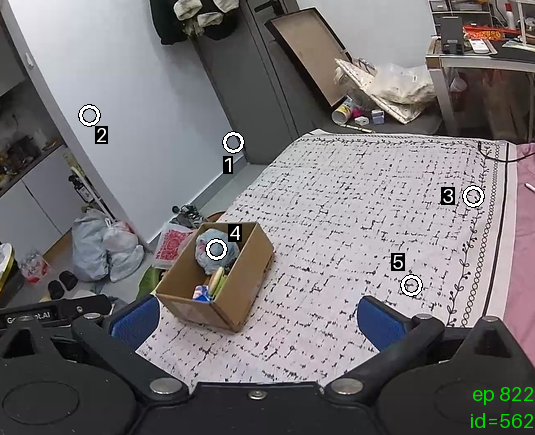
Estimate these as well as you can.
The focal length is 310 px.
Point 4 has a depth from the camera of 24.3 inches.
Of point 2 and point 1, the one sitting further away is point 1.
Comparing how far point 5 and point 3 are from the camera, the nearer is point 5.
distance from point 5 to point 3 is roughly 10.4 inches
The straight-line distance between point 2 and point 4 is 47.2 inches.
